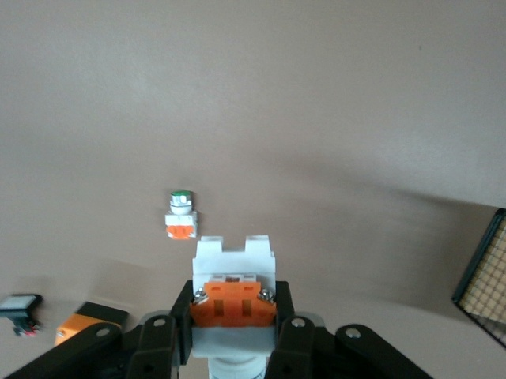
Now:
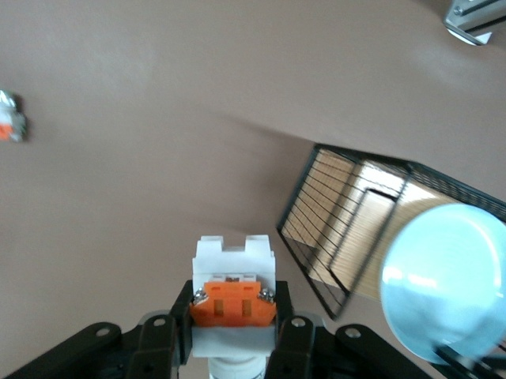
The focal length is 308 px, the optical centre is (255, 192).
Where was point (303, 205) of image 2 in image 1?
[489, 278]
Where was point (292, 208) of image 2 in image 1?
[473, 280]
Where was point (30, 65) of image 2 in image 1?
[201, 164]
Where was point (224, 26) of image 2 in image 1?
[396, 98]
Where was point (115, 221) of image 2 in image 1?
hidden
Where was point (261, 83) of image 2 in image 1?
[436, 152]
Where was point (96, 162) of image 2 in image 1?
hidden
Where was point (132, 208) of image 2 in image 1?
[299, 293]
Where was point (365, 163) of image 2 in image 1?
out of view
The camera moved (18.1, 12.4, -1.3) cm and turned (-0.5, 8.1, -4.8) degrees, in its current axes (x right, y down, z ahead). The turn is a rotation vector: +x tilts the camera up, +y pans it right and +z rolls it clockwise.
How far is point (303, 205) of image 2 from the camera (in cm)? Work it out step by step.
In image 1: (489, 278)
Lens distortion: small
Corrected for the turn = (489, 278) rotated by (0.5, -8.1, 4.8) degrees = (419, 284)
Shift in x = 419 − 303 = 116 px
Pixels from centre = 419 − 255 = 164 px
Depth = (focal length × move right − pixels from centre × move ahead) / shift = (308 × 18.1 − 164 × (-1.3)) / 116 = (5574.8 − (-213.2)) / 116 = 5788 / 116 = 49.9 cm
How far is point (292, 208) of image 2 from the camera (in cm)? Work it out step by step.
In image 1: (473, 280)
Lens distortion: small
Corrected for the turn = (473, 280) rotated by (0.5, -8.1, 4.8) degrees = (406, 285)
Shift in x = 406 − 292 = 114 px
Pixels from centre = 406 − 255 = 151 px
Depth = (focal length × move right − pixels from centre × move ahead) / shift = (308 × 18.1 − 151 × (-1.3)) / 114 = (5574.8 − (-196.3)) / 114 = 5771.1 / 114 = 50.6 cm
